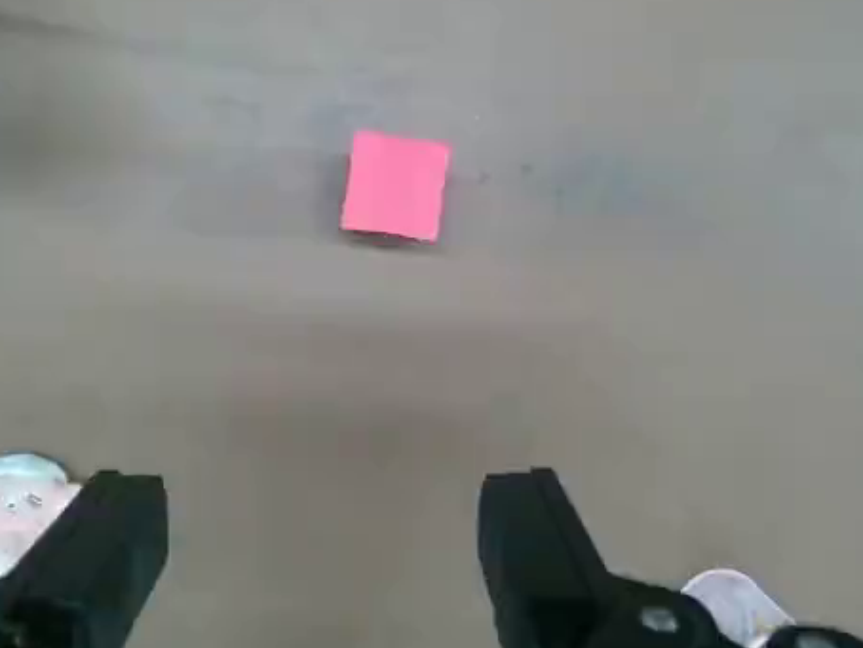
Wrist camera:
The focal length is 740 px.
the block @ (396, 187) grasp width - 61 millimeters.
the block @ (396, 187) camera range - 454 millimeters.
